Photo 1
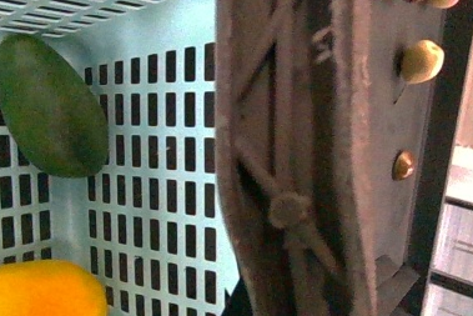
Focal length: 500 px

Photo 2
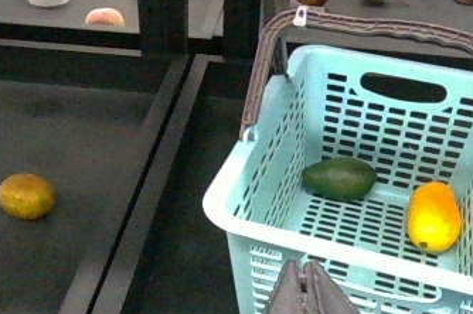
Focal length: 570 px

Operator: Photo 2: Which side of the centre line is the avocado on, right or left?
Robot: right
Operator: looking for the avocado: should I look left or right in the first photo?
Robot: left
